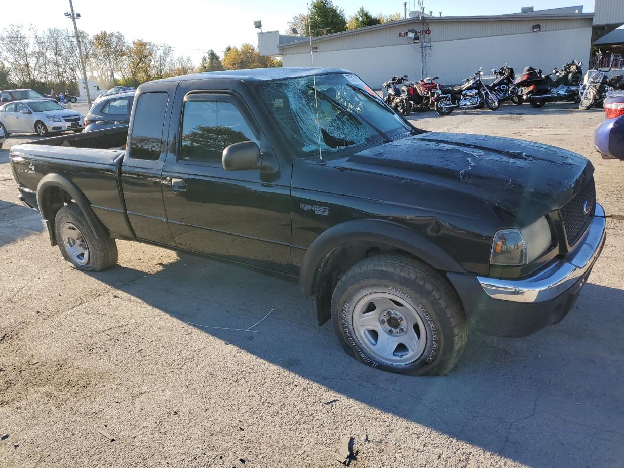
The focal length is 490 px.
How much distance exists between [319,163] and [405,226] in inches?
30.9

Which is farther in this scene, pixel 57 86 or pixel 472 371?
pixel 57 86

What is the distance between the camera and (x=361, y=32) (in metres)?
31.7

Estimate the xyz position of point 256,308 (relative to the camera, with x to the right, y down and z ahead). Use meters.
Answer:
(-0.49, 0.66, 4.35)

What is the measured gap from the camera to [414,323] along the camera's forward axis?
123 inches

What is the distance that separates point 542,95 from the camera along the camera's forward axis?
57.8 ft

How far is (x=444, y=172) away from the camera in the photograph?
303 centimetres

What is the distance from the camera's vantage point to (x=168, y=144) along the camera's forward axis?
4091mm

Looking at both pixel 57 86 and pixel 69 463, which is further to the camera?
pixel 57 86

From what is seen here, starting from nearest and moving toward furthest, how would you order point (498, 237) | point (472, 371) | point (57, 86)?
point (498, 237) < point (472, 371) < point (57, 86)

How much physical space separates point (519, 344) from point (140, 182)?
3306 millimetres

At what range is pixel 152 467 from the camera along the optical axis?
2658 millimetres

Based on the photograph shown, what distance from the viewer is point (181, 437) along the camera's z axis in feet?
9.38

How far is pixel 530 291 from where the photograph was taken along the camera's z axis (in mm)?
2699

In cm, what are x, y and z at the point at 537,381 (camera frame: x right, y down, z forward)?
(142, 93, 312)

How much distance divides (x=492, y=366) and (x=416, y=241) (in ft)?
3.66

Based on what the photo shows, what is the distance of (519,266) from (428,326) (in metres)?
0.65

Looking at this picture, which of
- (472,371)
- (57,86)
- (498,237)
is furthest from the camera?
(57,86)

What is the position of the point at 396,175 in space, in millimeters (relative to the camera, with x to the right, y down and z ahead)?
(520, -361, 3054)

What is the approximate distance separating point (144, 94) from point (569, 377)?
3927 mm

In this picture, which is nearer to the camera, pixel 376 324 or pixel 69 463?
pixel 69 463

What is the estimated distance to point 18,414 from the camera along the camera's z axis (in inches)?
125

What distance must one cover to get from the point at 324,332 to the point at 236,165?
1501mm
